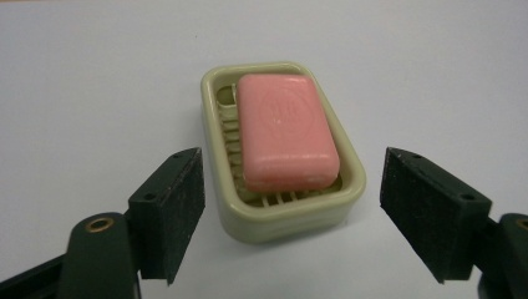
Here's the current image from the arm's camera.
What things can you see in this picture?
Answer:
I can see a pink bar of soap in a pale green dish on a whitish surface, with two black gripper fingers at the sides.
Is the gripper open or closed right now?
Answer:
The gripper is open, with its two fingers spread apart.
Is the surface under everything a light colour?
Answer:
Yes, the surface is a pale whitish grey.
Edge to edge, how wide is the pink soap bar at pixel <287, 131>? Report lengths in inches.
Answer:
2.0 in
